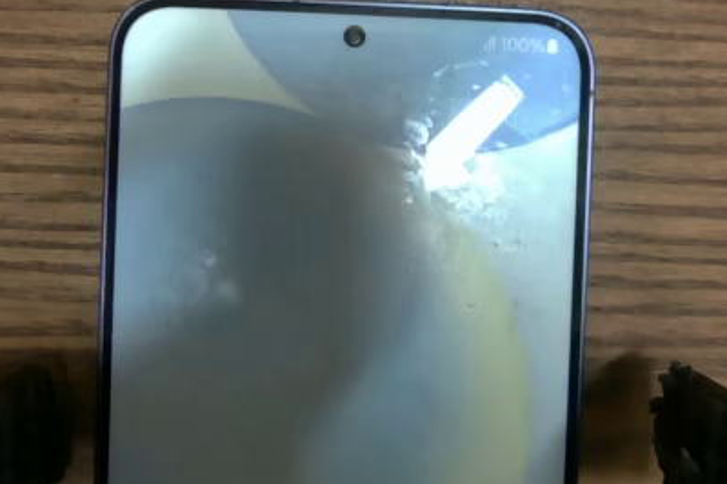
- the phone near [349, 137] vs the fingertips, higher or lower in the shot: Higher.
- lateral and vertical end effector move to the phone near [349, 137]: Right 0.2cm, up 3.9cm.
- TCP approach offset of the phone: 1.7cm.
